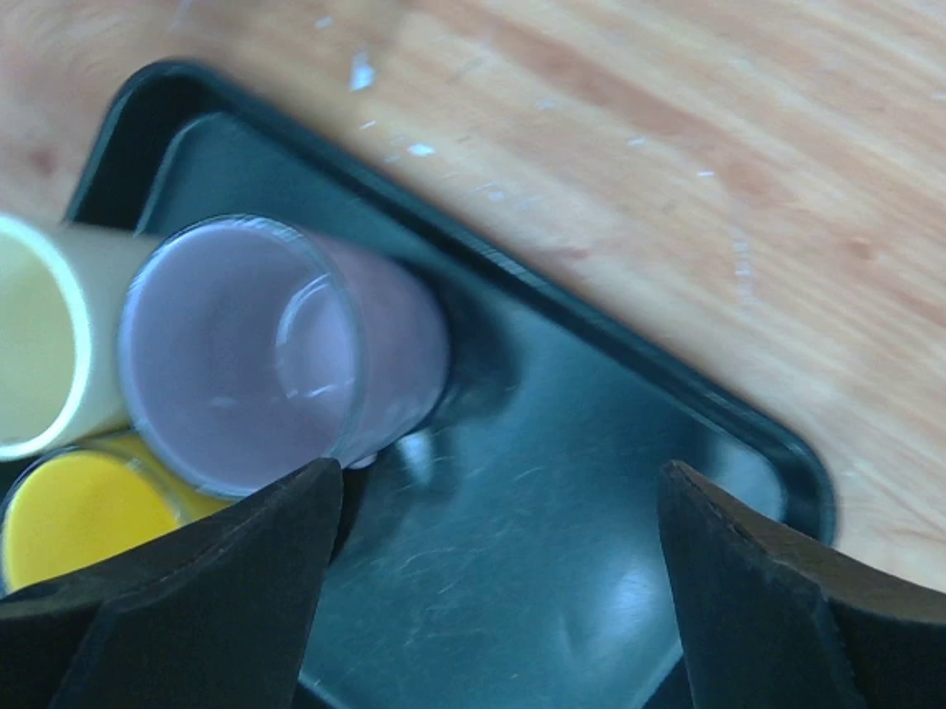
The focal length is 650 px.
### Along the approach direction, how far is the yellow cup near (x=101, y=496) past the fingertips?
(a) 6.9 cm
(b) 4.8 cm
b

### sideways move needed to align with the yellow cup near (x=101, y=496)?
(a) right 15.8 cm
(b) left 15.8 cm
b

